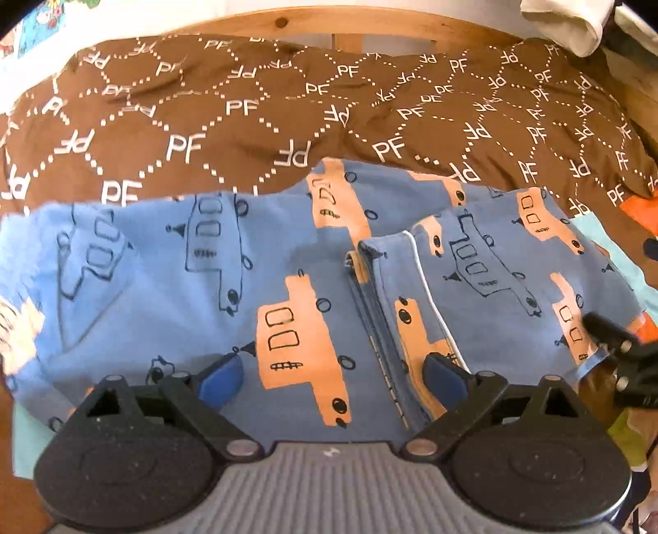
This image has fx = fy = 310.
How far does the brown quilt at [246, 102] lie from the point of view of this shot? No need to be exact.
~10 in

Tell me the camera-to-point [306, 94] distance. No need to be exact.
~13 in

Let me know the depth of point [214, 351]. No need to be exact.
~6 in

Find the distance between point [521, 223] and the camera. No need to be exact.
~9 in

